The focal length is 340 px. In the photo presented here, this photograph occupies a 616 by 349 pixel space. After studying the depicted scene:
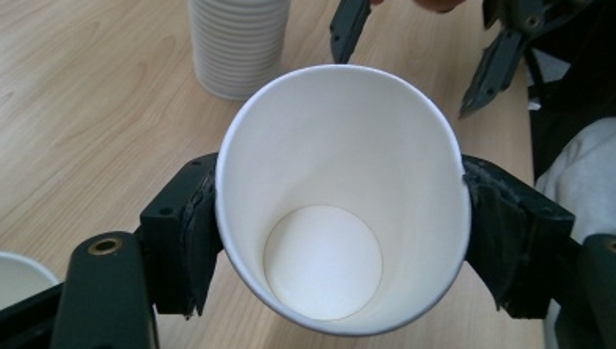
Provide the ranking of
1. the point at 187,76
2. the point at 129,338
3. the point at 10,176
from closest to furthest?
the point at 129,338 → the point at 10,176 → the point at 187,76

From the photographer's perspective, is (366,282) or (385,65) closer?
(366,282)

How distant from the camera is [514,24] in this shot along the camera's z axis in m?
0.162

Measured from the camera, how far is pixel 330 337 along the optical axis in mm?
201

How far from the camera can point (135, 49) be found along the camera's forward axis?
0.291m

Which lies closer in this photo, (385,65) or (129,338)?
(129,338)

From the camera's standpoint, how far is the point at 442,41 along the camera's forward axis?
0.392 meters

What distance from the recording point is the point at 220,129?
26.4 centimetres

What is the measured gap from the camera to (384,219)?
0.122 meters

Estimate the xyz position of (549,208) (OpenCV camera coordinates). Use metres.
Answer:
(0.047, 0.007, 0.067)

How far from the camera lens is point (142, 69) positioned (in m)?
0.280

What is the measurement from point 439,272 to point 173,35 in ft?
1.033

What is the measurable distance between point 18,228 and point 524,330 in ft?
1.063

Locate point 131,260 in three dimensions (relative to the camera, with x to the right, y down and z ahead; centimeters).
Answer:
(-3.2, 1.5, 6.0)

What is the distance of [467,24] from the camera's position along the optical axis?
423mm

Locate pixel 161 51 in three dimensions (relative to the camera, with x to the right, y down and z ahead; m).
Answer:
(-0.129, -0.109, 0.296)

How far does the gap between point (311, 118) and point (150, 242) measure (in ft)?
0.189

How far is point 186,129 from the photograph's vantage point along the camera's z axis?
25.7 centimetres

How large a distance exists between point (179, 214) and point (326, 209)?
3.22 inches

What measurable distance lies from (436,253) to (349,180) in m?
0.046

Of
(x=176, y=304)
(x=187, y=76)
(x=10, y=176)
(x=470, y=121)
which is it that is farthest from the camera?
(x=470, y=121)

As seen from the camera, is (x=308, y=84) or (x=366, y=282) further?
(x=366, y=282)

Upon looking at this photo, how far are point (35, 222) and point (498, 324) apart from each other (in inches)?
11.78
